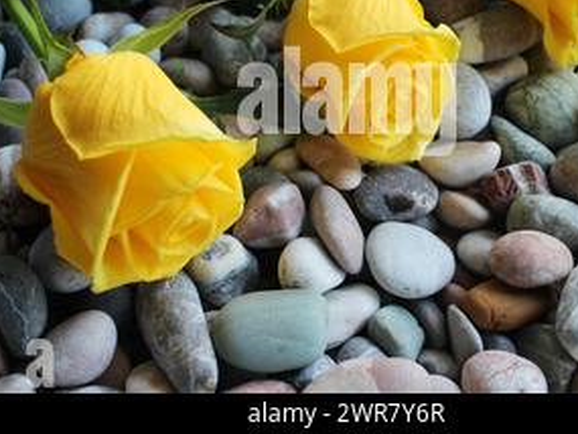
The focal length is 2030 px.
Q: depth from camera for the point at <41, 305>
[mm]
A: 538
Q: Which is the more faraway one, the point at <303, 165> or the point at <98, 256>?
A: point at <303, 165>
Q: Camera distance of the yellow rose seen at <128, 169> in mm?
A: 495
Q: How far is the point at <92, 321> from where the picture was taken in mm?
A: 537
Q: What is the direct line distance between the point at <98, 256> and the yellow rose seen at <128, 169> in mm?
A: 23
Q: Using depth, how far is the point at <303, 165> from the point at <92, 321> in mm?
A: 79
